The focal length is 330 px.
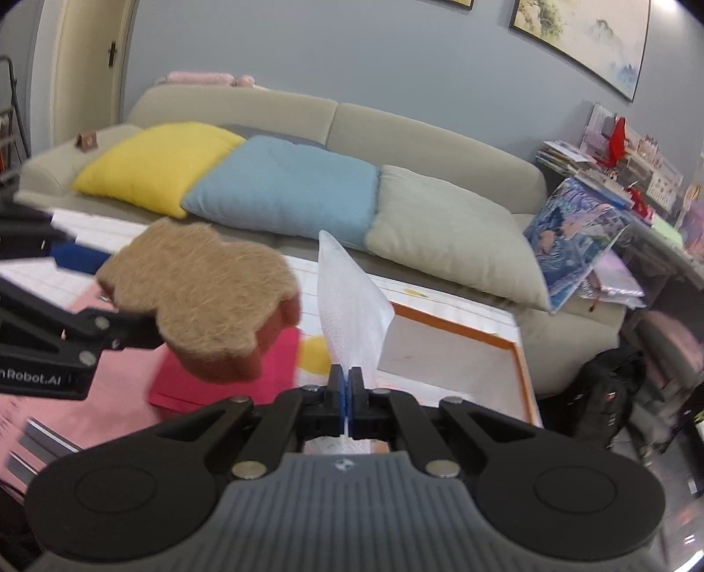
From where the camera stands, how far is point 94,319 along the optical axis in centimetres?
10.3

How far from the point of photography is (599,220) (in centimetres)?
63.7

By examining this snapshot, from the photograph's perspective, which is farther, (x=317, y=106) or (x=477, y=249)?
(x=317, y=106)

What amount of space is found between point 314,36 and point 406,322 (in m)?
1.375

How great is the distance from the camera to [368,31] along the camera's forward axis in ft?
3.519

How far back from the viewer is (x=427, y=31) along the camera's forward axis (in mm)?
1042

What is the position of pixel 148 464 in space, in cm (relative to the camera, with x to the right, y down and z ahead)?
(-3.9, 3.3, 5.0)

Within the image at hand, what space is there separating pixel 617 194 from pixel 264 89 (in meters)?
1.447

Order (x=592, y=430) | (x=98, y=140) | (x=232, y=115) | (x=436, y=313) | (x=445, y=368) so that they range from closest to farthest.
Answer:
(x=445, y=368)
(x=436, y=313)
(x=592, y=430)
(x=98, y=140)
(x=232, y=115)

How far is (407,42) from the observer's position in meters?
1.083

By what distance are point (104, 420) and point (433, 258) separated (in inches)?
24.03

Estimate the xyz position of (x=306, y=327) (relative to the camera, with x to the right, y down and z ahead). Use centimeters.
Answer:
(-6.1, 4.6, 48.8)

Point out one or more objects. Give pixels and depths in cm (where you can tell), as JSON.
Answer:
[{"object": "orange-rimmed white tray", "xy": [515, 352], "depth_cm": 36.5}, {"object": "thin white mesh sheet", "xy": [350, 304]}]

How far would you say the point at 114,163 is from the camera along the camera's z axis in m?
0.642

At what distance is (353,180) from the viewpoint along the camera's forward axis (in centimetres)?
75.6

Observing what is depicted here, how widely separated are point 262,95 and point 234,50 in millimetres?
343

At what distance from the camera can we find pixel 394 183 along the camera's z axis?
772 millimetres

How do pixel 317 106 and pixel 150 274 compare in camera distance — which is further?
pixel 317 106
